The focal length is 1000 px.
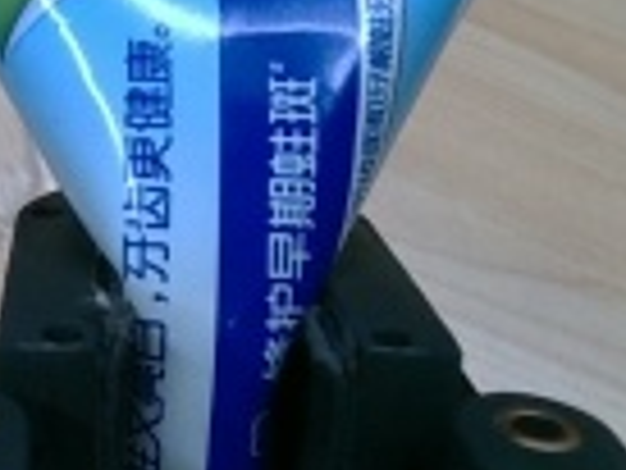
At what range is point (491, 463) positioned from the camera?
7.0 cm

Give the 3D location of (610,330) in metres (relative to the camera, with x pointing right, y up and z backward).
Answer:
(0.068, -0.023, -0.255)

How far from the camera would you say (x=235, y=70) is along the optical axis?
7.3 cm

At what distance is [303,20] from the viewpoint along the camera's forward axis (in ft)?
0.24

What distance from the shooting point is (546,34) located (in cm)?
29.1

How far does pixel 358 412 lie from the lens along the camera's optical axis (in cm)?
7.5

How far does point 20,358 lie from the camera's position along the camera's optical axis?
0.234 feet

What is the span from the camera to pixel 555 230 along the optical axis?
0.27 m

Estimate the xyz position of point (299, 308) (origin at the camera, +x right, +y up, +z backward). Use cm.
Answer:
(-0.1, -0.6, -8.2)

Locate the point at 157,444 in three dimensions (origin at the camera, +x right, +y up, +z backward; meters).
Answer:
(-0.013, -0.018, -0.082)

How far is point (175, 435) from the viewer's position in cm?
8.2

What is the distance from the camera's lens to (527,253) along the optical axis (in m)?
0.26

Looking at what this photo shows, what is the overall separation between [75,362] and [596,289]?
0.674 feet
